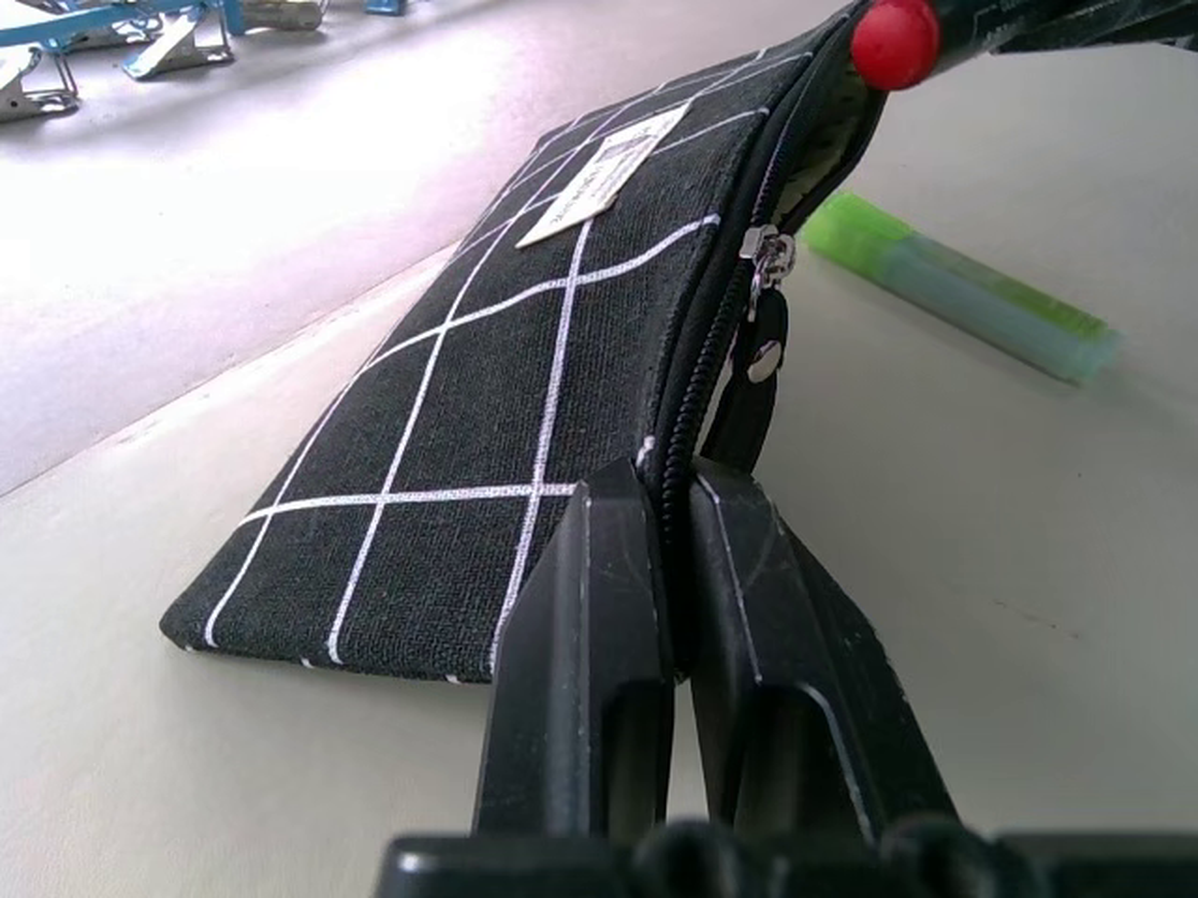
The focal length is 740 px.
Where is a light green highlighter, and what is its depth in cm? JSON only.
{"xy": [964, 292], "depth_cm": 25.8}
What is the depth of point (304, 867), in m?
0.130
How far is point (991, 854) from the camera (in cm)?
4.5
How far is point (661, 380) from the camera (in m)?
0.106
